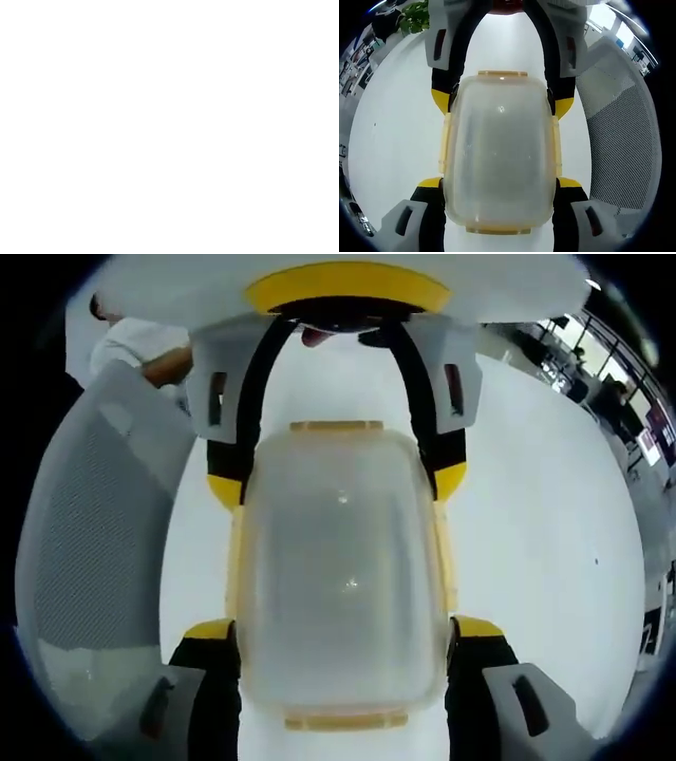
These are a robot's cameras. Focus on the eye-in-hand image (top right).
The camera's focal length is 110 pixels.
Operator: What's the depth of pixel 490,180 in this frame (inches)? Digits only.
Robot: 5.9
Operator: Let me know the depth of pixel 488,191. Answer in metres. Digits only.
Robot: 0.142
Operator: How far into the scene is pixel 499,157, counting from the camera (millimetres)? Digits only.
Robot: 160
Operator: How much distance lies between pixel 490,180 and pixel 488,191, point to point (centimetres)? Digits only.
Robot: 1.9
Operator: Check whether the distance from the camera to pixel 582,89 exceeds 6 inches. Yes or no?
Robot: yes
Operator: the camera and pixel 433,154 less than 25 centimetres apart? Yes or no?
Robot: yes
